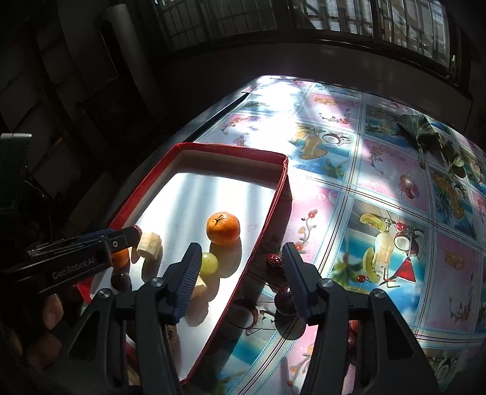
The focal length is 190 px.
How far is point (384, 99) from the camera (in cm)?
32.4
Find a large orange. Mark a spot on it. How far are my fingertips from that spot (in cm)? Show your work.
Where the fingertips would meet: at (242, 251), depth ≈ 12.9 cm
Large orange: at (223, 225), depth ≈ 18.5 cm
Ahead = object depth - fingertip depth = 18.5 - 12.9 = 5.6 cm
Right of the fingertips ≈ -1.8 cm
Down from the fingertips ≈ -1.1 cm
Straight-line distance = sqrt(ahead^2 + right^2 + down^2) = sqrt(5.6^2 + (-1.8)^2 + (-1.1)^2) = 6.0 cm
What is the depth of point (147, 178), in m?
0.27
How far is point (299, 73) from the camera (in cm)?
97.9
